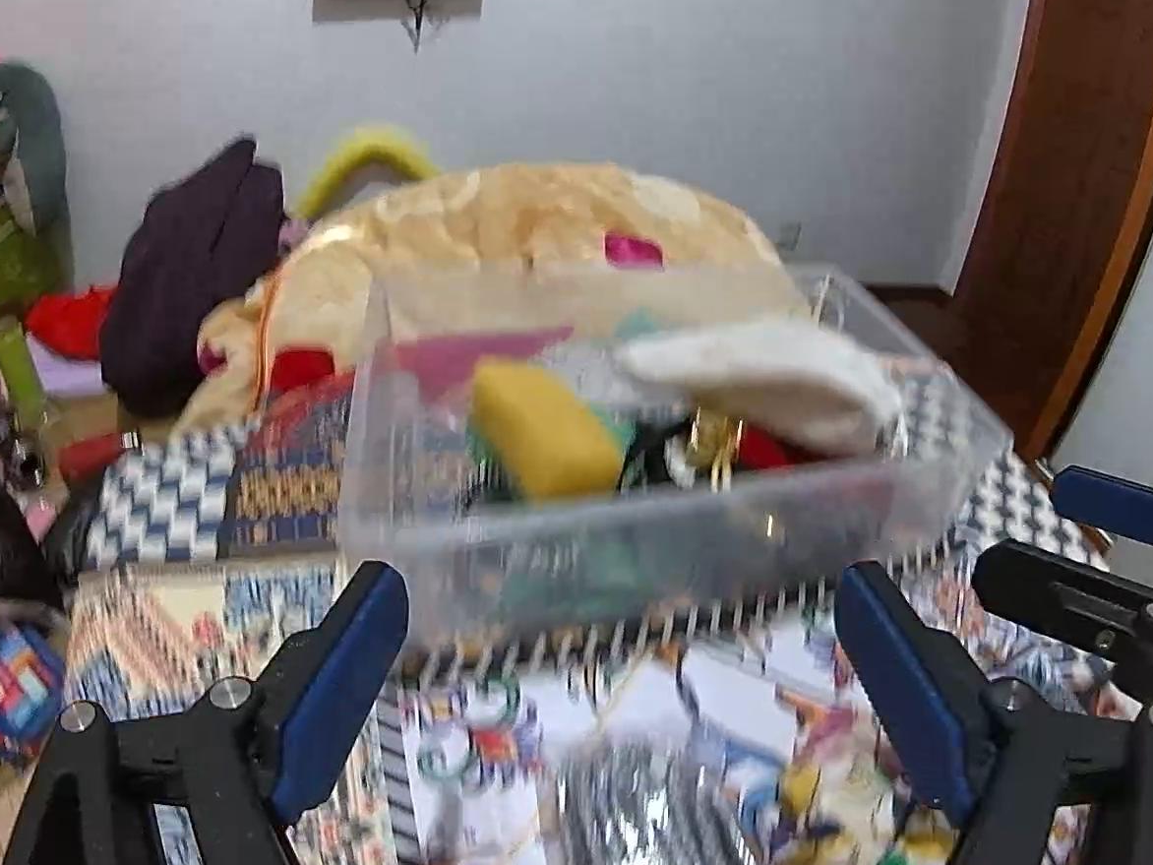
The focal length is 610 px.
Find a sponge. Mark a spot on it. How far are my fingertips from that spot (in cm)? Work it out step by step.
Where the fingertips would meet: pixel (621, 563), depth ~ 13.1 cm
Sponge: pixel (548, 439), depth ~ 20.4 cm
Ahead = object depth - fingertip depth = 20.4 - 13.1 = 7.3 cm
Right of the fingertips ~ -2.5 cm
Down from the fingertips ~ -2.4 cm
Distance = sqrt(ahead**2 + right**2 + down**2) = sqrt(7.3**2 + (-2.5)**2 + (-2.4)**2) = 8.1 cm
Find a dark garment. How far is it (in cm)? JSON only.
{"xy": [204, 243], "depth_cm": 63.9}
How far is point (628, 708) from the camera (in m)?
0.195
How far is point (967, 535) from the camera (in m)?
0.278
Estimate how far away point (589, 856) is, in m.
0.132
